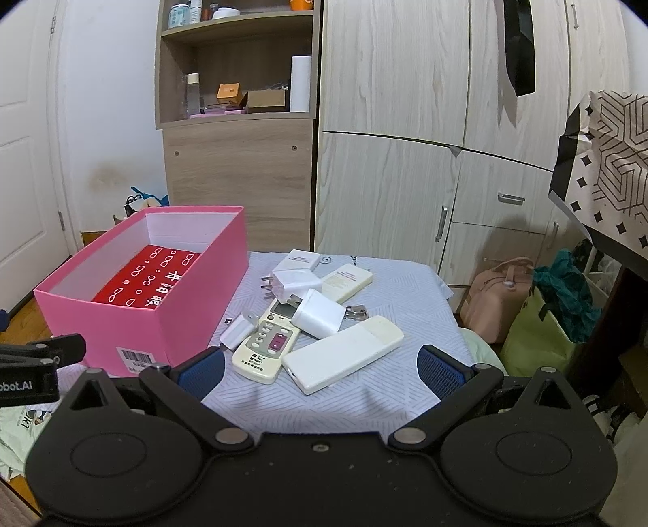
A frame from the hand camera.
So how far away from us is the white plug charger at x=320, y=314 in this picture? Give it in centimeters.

Around 36.1 cm

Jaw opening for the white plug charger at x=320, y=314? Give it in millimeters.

Around 56 mm

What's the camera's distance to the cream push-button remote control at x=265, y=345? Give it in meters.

Around 0.335 m

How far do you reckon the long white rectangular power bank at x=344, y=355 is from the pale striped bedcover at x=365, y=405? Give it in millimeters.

Around 60 mm

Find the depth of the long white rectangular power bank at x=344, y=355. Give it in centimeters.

Around 32.1 cm

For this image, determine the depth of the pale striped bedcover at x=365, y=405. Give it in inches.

Around 11.3 in

